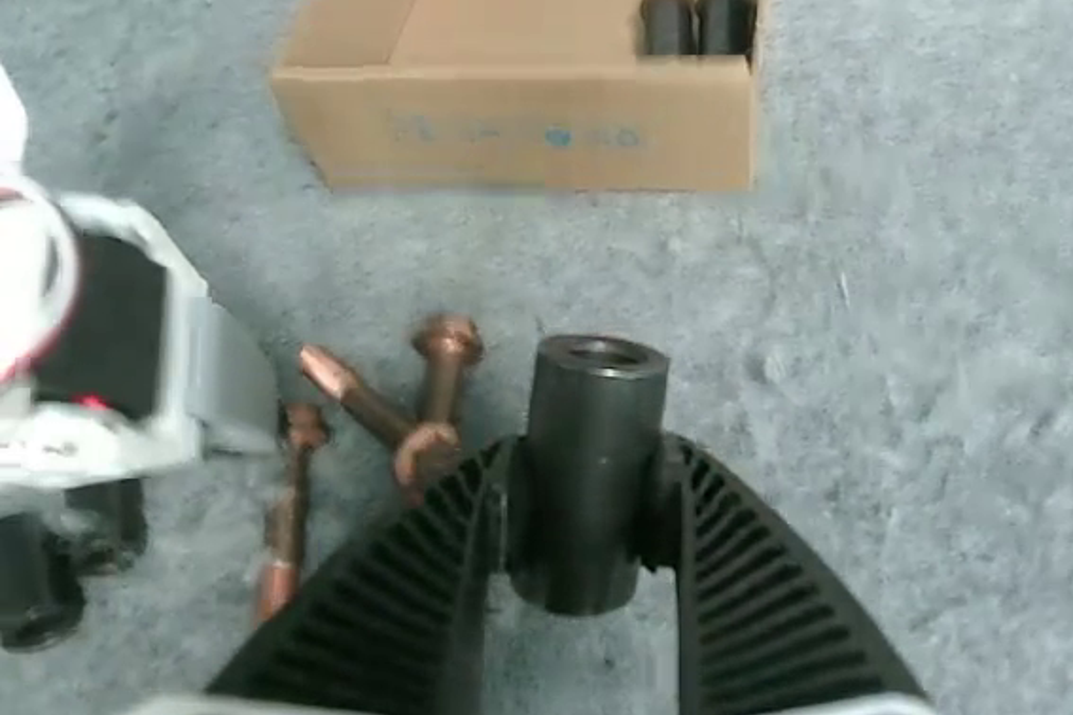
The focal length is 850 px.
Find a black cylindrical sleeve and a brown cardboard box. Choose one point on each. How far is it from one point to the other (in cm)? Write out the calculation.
Black cylindrical sleeve: at (589, 447), depth ≈ 11.6 cm
Brown cardboard box: at (528, 129), depth ≈ 26.5 cm
Offset in the image plane ≈ 7.7 cm
Depth offset = 26.5 - 11.6 = 14.9 cm
Total distance = sqrt(offset in the image plane^2 + depth offset^2) = sqrt(7.7^2 + 14.9^2) = 16.8 cm
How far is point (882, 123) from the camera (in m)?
0.287
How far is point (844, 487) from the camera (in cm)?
21.6
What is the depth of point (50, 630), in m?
0.218
